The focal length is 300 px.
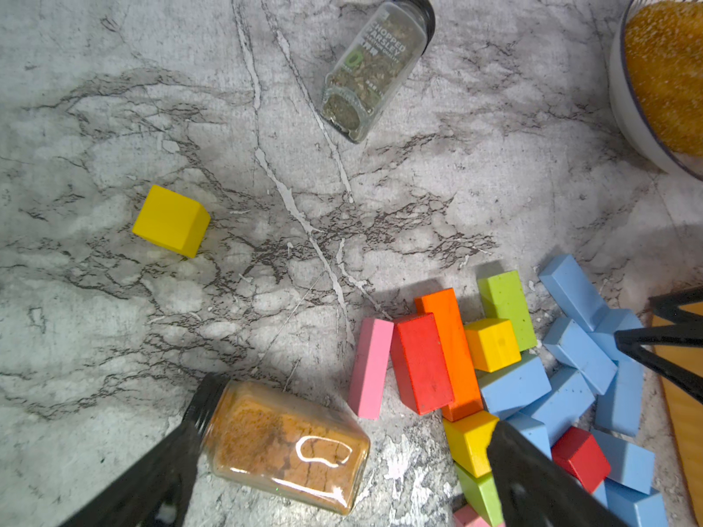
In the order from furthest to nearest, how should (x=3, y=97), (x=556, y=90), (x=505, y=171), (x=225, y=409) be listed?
(x=556, y=90) > (x=505, y=171) > (x=3, y=97) > (x=225, y=409)

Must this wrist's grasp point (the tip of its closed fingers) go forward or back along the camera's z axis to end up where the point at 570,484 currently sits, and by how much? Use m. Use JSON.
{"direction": "back", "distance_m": 0.024}

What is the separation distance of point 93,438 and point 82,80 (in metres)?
0.216

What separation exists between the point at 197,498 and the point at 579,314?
0.315 meters

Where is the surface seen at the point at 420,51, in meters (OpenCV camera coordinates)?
(0.051, -0.147, 0.224)

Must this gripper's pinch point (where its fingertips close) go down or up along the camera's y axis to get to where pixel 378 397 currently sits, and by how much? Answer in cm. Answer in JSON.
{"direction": "down", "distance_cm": 2.8}

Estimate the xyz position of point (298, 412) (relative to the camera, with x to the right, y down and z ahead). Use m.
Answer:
(-0.030, 0.080, 0.166)

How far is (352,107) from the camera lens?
0.205 m

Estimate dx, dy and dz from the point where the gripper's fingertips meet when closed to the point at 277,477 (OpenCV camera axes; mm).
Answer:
(-35, 55, 60)

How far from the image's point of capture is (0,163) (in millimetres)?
173

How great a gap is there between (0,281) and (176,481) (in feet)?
0.616

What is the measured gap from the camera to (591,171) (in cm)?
29.9

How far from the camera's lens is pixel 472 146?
0.875ft

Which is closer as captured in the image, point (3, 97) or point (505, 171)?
point (3, 97)

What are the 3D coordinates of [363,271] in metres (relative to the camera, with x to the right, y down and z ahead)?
(0.009, 0.006, 0.226)

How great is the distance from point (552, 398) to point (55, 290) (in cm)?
35.7

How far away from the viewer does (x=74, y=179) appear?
183 millimetres

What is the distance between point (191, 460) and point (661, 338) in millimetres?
277

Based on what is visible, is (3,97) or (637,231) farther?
(637,231)

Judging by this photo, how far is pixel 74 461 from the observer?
6.45 inches

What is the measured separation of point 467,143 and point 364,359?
0.197 metres

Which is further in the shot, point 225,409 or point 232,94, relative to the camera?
point 232,94

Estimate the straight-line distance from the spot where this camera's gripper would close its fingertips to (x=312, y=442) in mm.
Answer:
82

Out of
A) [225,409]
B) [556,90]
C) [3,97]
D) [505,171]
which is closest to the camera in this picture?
[225,409]

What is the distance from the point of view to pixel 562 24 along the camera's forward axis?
31.6 centimetres

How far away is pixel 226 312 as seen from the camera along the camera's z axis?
197 mm

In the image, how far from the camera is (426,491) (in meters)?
0.216
